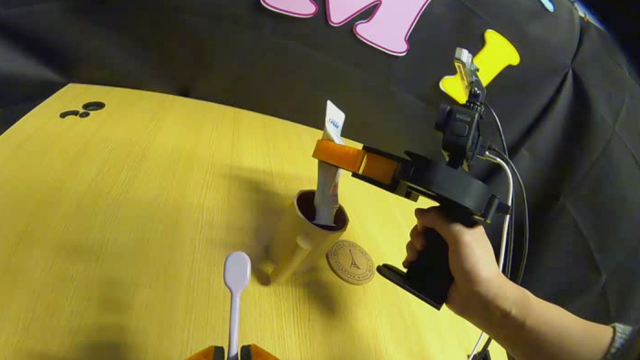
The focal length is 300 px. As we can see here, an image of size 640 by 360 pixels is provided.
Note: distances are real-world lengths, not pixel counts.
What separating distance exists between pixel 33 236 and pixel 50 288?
91 mm

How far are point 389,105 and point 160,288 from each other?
697 mm

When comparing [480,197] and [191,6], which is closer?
[480,197]

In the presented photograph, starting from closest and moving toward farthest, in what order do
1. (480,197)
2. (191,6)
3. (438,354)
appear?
(480,197), (438,354), (191,6)

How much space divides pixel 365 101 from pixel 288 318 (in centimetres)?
60.3

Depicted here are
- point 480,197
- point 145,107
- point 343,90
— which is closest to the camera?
point 480,197

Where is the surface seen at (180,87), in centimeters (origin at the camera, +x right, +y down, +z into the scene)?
(-31.3, -26.5, 61.7)

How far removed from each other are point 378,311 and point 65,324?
41.7 centimetres

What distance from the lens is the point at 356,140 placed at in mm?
827

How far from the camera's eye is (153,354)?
0.674ft

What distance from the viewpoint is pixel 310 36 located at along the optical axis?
0.571 m

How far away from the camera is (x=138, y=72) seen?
0.553 metres

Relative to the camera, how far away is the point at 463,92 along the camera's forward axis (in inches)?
28.07

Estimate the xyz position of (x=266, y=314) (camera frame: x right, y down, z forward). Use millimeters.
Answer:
(-57, 182, 310)

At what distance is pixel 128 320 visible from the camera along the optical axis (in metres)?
0.219

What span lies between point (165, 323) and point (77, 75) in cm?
68.9

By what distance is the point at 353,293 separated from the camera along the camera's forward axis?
402mm

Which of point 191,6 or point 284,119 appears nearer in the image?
point 191,6

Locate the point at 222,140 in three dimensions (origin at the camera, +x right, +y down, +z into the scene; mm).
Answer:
(-192, -94, 566)

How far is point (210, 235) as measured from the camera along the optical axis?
1.204 ft

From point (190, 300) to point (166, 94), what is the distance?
58.4cm

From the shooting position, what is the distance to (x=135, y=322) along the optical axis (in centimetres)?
22.2

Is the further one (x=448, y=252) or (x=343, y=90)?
(x=343, y=90)
